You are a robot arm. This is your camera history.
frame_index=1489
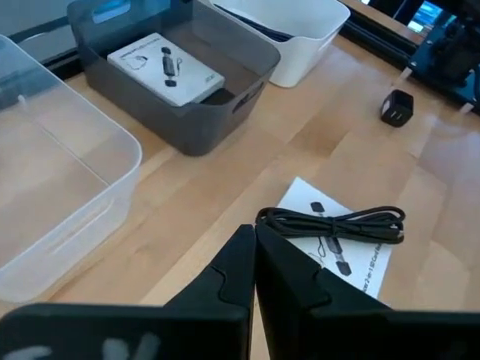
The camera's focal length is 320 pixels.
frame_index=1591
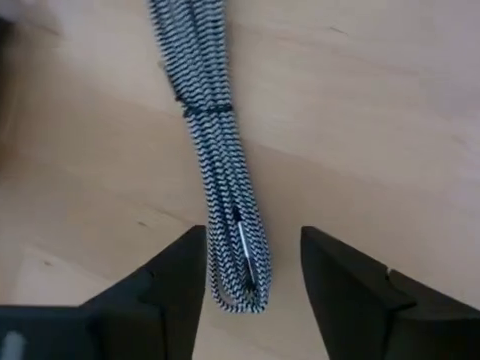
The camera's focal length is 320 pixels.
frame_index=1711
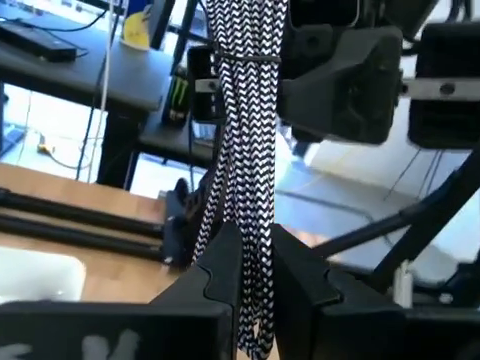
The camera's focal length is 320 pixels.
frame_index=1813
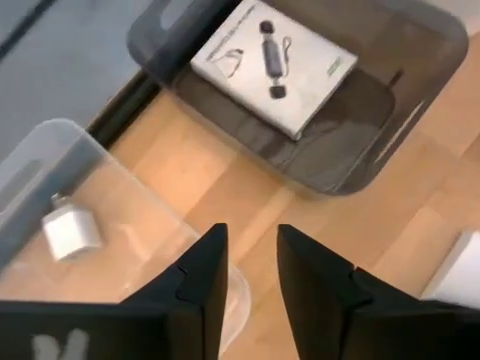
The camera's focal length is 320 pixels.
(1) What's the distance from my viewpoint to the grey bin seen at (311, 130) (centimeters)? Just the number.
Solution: 28.1
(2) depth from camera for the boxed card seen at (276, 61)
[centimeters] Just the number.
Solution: 28.0
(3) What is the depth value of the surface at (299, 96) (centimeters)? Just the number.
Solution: 27.2
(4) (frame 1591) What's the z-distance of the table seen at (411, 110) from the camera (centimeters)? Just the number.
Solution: 13.8
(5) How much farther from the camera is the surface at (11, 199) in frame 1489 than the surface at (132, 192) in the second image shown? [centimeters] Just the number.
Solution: 10.2
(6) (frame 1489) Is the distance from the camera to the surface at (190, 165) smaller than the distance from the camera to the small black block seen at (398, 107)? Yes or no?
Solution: yes
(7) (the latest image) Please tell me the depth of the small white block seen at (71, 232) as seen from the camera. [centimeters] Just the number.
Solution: 24.4
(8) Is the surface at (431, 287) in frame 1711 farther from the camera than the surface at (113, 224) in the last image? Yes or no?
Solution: yes
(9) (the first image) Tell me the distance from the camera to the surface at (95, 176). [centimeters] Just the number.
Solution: 29.9
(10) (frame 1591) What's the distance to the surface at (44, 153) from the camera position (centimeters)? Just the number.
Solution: 16.7
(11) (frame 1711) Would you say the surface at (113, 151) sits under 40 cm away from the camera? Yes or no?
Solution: no
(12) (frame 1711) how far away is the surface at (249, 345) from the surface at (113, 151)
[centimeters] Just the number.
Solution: 74.2
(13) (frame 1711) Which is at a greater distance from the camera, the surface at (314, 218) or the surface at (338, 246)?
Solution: surface at (314, 218)
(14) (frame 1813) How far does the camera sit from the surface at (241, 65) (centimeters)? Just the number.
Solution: 28.2
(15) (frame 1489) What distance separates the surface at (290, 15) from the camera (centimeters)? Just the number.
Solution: 50.6
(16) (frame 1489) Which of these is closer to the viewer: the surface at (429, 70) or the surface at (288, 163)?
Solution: surface at (288, 163)
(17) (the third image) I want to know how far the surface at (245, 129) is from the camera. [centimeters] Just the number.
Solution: 10.3
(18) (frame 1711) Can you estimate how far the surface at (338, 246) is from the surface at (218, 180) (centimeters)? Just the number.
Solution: 50.9
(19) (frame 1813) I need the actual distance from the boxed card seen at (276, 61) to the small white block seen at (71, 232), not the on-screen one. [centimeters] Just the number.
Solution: 22.0
